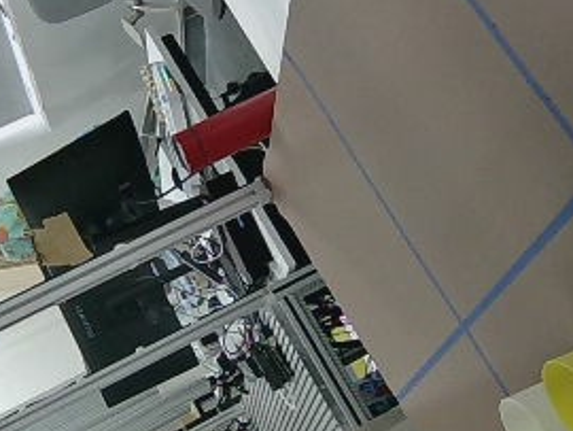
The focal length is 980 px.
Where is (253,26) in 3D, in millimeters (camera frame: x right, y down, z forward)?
(-54, -309, 1602)

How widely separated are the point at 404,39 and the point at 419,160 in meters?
0.144

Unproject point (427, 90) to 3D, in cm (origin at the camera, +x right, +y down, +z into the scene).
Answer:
(12.9, -11.5, 91.0)

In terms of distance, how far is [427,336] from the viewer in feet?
3.997

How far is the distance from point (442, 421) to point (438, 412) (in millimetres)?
18

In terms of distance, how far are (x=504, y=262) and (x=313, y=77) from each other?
36.0 cm

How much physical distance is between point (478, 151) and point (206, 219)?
714mm

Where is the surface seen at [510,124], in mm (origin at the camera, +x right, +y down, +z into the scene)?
(181, -74, 803)

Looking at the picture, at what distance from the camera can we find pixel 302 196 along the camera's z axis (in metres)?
1.429

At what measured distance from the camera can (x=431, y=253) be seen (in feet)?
3.546

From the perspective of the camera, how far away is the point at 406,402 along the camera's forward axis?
1.420 m

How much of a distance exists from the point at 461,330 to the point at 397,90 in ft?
0.980

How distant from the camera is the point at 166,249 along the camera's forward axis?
1517 mm

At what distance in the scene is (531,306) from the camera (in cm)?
92.0

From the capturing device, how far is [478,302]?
3.371 feet

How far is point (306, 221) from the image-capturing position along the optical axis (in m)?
1.464

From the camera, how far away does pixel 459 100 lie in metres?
0.863
